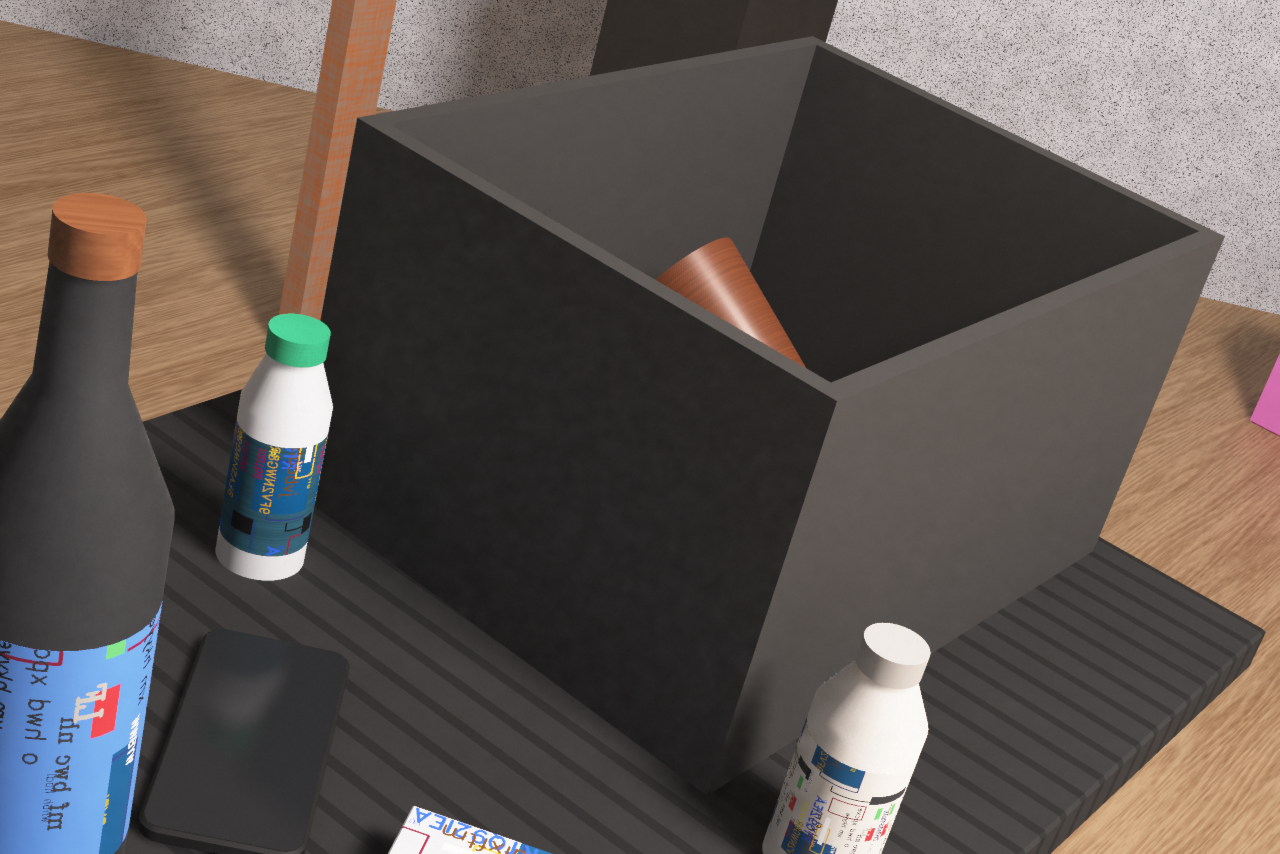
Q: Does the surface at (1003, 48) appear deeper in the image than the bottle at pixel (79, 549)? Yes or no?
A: yes
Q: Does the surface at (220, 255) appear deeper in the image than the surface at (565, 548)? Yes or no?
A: yes
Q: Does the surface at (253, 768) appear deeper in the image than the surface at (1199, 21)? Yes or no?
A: no
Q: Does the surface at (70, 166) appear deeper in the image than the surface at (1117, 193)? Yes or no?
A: yes
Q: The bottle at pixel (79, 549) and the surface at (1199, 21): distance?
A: 314 cm
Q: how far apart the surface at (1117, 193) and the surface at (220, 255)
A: 200 cm
